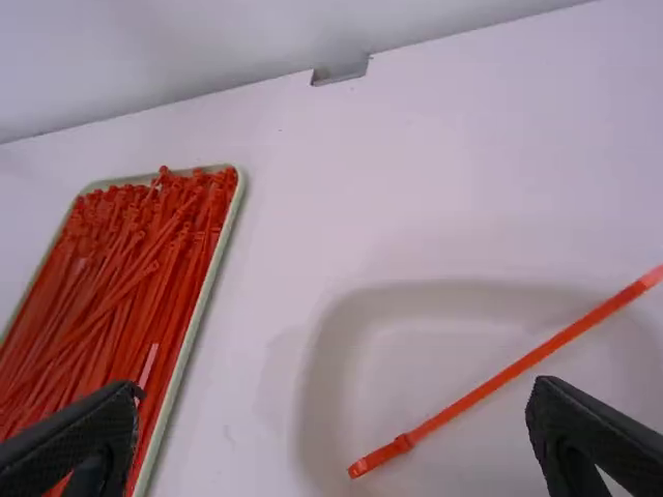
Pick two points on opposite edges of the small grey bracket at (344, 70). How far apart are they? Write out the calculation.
Physical size ≈ 6.7 cm
Opposite edges: (311, 80), (368, 64)
Apparent size = √((368 - 311)² + (80 - 64)²) = 59 px
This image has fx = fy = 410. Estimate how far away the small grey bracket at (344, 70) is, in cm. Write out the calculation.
Distance = focal length · physical size / apparent size = 410 · 6.7 / 59 = 46.6 cm
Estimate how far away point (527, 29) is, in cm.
35.5
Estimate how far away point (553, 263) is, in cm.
25.4
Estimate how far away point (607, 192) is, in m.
0.261
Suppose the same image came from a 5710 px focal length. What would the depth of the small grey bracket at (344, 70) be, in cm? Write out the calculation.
Distance = focal length · physical size / apparent size = 5710 · 6.7 / 59 = 648.4 cm
